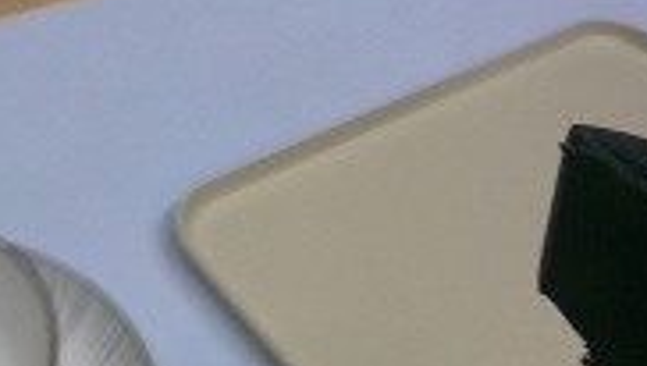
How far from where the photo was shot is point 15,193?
1.186ft

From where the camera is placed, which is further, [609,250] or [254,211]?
[254,211]

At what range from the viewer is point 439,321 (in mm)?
356

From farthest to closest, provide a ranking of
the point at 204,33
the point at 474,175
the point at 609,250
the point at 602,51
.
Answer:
1. the point at 602,51
2. the point at 204,33
3. the point at 474,175
4. the point at 609,250

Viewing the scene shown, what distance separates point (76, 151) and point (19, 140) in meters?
0.03

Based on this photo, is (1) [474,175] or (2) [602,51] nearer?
(1) [474,175]

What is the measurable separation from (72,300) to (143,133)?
13.9 cm

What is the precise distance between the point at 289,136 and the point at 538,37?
0.20 meters

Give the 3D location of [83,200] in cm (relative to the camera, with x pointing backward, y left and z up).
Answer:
(-36.8, 11.8, -0.9)

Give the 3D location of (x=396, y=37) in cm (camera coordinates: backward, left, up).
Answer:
(-53.0, -4.6, 9.8)

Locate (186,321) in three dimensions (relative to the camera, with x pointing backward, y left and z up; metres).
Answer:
(-0.330, 0.059, -0.059)

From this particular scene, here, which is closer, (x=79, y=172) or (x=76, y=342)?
(x=76, y=342)

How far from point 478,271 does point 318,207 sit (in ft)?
0.26

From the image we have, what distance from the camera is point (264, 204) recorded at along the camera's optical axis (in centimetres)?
38.7

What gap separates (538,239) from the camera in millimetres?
406

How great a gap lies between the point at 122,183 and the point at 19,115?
0.258 ft

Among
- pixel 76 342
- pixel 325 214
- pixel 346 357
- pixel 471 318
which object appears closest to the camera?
pixel 76 342

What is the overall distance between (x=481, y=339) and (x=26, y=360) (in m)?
0.20

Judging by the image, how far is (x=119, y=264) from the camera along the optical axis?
34.4 centimetres

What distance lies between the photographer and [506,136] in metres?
0.46

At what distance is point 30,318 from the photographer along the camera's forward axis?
235 mm

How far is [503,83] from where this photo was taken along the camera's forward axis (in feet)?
1.65

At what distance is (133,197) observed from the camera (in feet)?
1.24
